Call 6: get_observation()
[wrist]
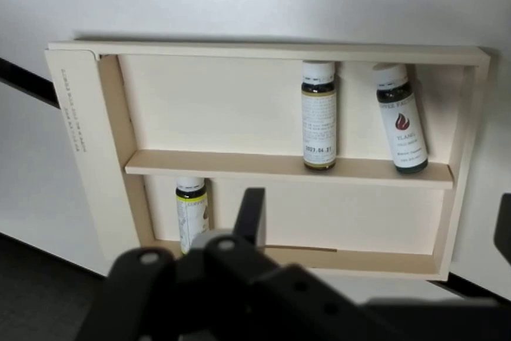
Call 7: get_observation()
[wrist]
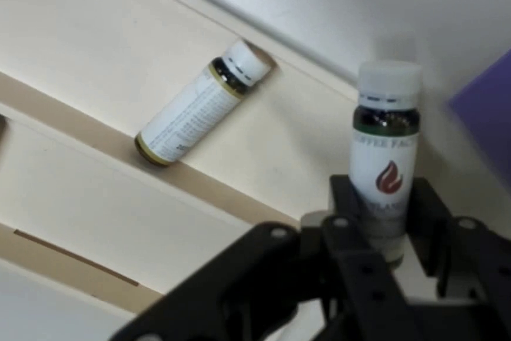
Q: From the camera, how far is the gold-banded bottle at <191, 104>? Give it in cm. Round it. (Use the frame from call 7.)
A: 21 cm, roughly.
